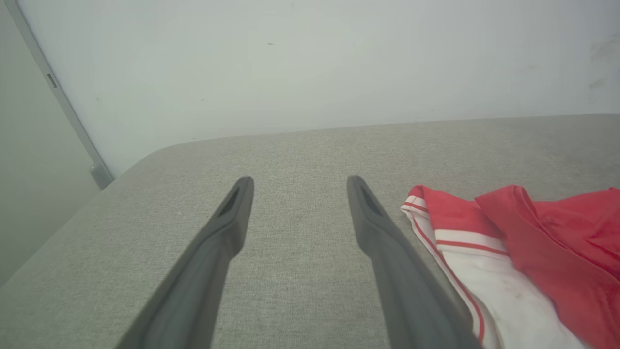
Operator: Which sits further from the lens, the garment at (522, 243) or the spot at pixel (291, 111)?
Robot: the spot at pixel (291, 111)
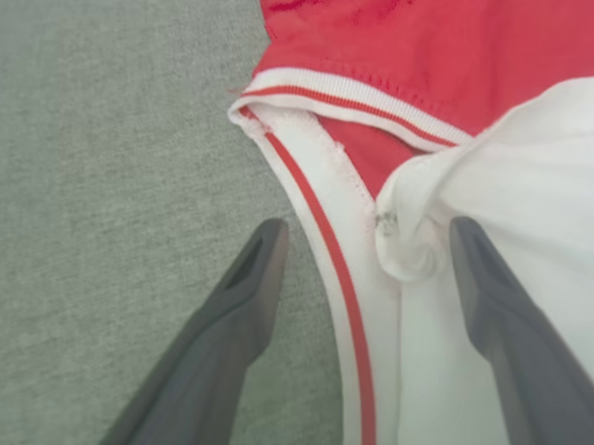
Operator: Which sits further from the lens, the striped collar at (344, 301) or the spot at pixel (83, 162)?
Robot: the spot at pixel (83, 162)
